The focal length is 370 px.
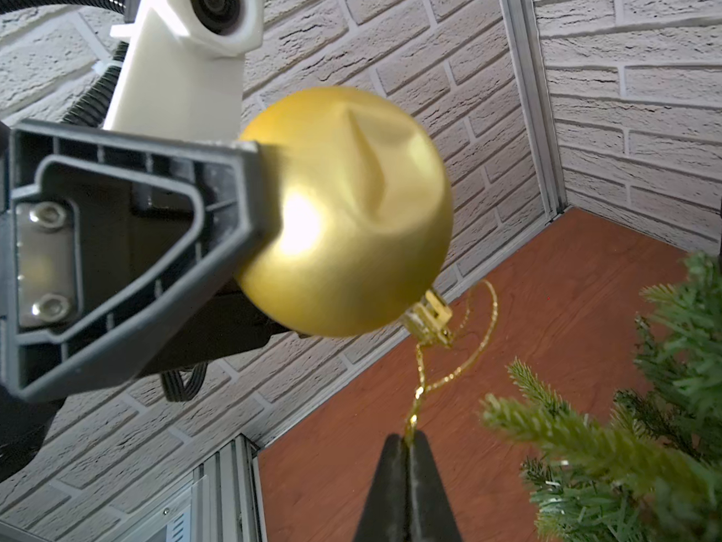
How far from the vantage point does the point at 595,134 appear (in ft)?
1.768

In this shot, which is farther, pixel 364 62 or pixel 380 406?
pixel 380 406

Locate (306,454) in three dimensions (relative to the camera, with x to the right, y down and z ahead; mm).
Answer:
(-79, 261, 607)

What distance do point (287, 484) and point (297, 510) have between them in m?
0.045

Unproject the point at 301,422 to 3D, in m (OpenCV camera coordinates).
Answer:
(-0.094, 0.231, 0.653)

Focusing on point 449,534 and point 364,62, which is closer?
point 449,534

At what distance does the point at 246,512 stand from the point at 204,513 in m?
0.084

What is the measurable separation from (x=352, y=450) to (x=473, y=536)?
0.207 metres

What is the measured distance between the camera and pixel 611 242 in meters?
0.554

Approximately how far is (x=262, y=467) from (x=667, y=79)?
0.761m

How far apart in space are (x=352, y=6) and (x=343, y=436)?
578mm

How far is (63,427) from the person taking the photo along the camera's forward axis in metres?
0.606

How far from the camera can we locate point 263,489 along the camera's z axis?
609 millimetres

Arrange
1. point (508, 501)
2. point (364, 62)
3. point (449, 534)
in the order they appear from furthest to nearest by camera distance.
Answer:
point (364, 62) → point (508, 501) → point (449, 534)

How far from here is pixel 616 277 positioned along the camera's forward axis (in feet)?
1.679

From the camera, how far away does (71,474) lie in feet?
2.121

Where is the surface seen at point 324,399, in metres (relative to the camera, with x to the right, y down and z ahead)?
(-0.065, 0.225, 0.739)

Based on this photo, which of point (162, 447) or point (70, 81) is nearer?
point (70, 81)

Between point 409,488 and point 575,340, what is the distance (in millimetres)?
501

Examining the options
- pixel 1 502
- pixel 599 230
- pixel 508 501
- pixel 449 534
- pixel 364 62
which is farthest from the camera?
pixel 1 502

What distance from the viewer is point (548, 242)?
62.3cm

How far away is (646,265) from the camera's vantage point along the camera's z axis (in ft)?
1.632

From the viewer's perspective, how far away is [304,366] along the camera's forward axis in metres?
0.701
